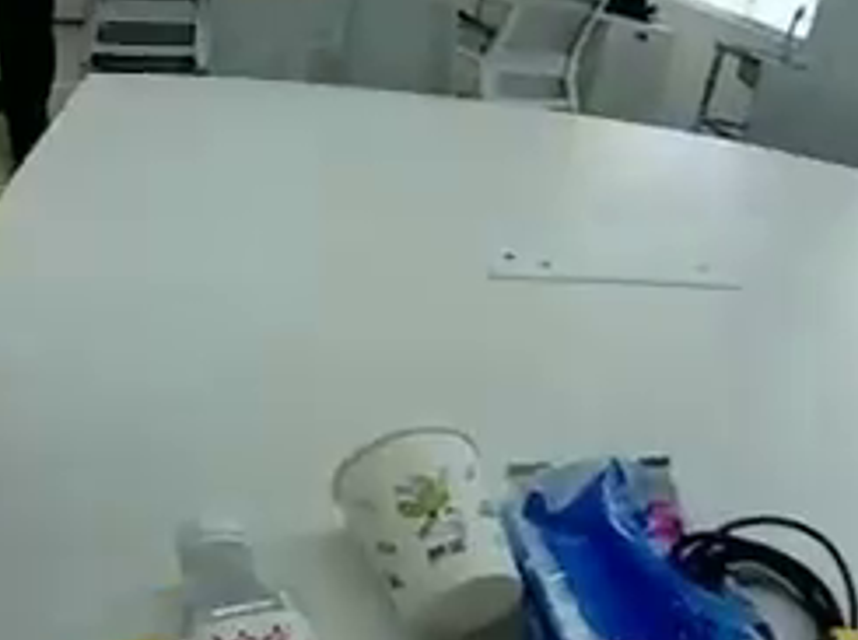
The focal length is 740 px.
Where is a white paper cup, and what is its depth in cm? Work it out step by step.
Pixel: (414, 491)
Endpoints: (385, 436), (479, 623)
Apparent size = √((479 − 385)² + (623 − 436)²) = 209 px
Real size ≈ 9.4 cm
Distance = focal length × real size ÷ apparent size = 740 × 9.4 ÷ 209 = 33.3 cm
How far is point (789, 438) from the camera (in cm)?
52.0
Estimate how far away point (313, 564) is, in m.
0.336
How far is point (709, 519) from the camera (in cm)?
42.7
